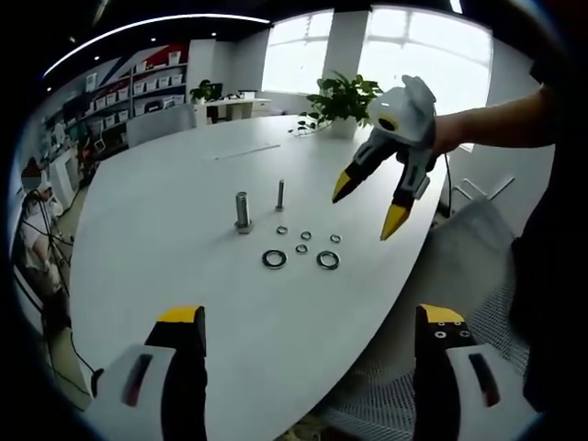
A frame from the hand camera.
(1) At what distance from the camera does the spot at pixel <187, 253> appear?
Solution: around 0.255 m
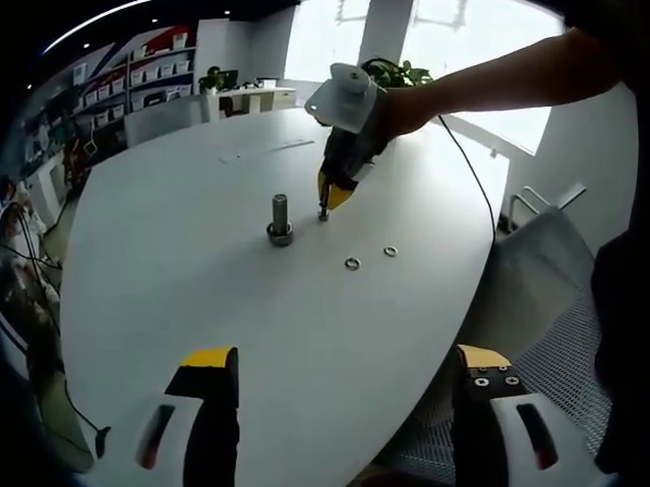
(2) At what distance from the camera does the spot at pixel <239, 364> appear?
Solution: around 0.177 m
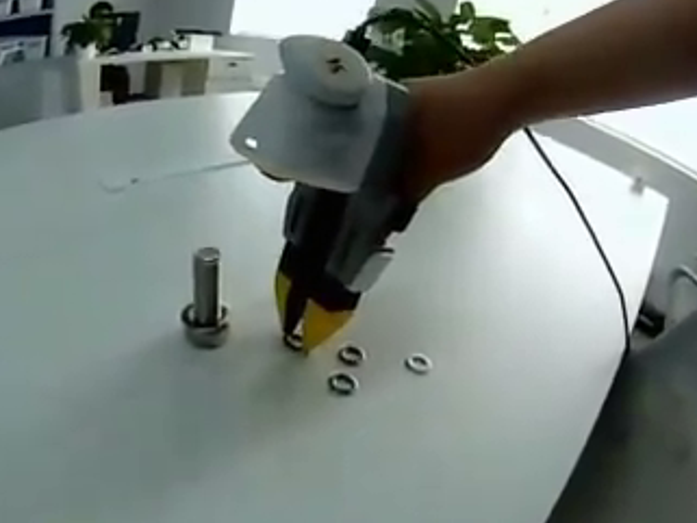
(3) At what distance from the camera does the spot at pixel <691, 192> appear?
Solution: around 1.898 m
